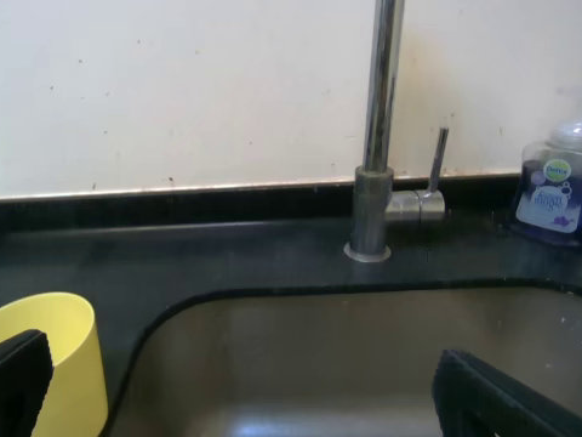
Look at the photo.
Input: Please report the left/right offset of the faucet seen at <380, 121> from the gripper. Use a full sentence.
Output: Measured left/right from the fingertips, the faucet seen at <380, 121> sits 10.4 cm right.
Input: Estimate how much forward motion is left before the fingertips draw even with the faucet seen at <380, 121>. Use a full sentence.
Output: Ignoring sideways offset, the faucet seen at <380, 121> is ahead of the fingertips along the tool axis by 28.9 cm.
Input: How far does the TCP still need to travel forward to reach the level of the soap bottle seen at <568, 182>? Use a full sentence.
Output: Ignoring sideways offset, the soap bottle seen at <568, 182> is ahead of the fingertips along the tool axis by 26.6 cm.
